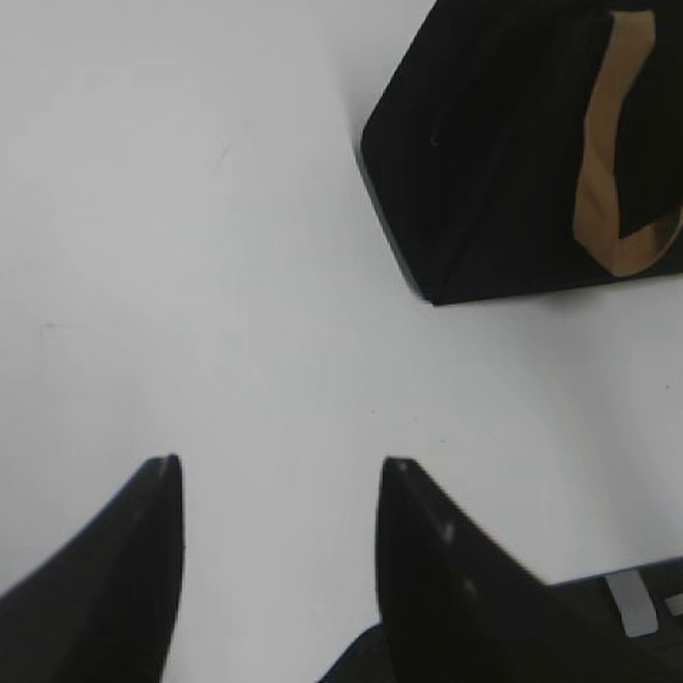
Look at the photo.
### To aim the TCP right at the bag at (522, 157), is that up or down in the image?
It's up.

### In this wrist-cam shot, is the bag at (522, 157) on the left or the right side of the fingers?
It's right for the bag at (522, 157).

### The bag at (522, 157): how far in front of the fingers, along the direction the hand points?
Close to 25.5 centimeters.

